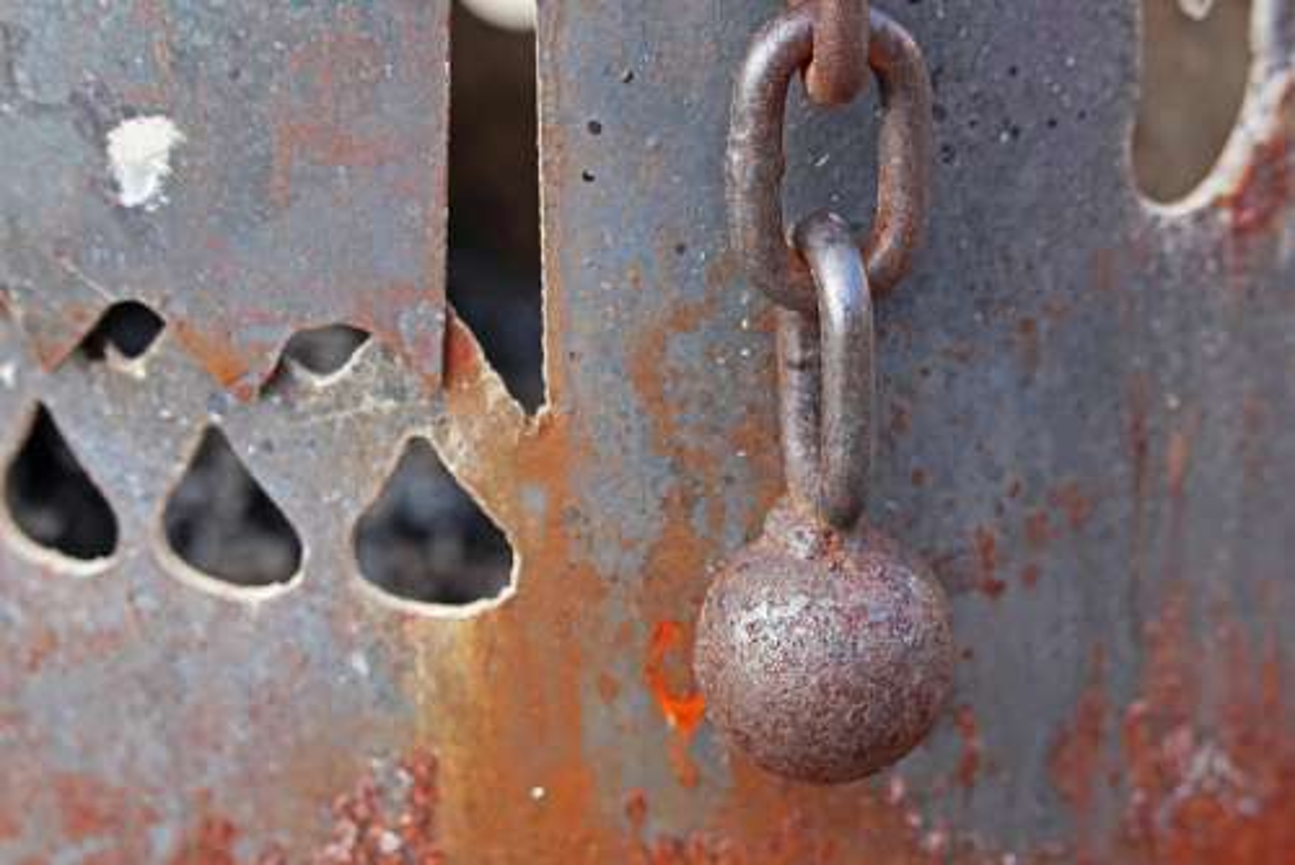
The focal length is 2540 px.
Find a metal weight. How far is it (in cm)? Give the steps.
Position in the image: (824, 571)
Edges: (824, 778), (830, 213)
Size in pixels = sqrt((830 - 824)^2 + (778 - 213)^2) = 565 px
Actual size ≈ 8.8 cm
Depth = focal length * actual size / size in pixels = 2540 * 8.8 / 565 = 39.6 cm
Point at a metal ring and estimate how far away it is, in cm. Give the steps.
Position in the image: (830, 376)
Edges: (827, 521), (830, 213)
Size in pixels = sqrt((830 - 827)^2 + (521 - 213)^2) = 308 px
Actual size ≈ 4.7 cm
Depth = focal length * actual size / size in pixels = 2540 * 4.7 / 308 = 38.8 cm
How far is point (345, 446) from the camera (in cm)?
45.4
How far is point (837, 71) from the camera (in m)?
0.379
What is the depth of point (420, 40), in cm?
42.7
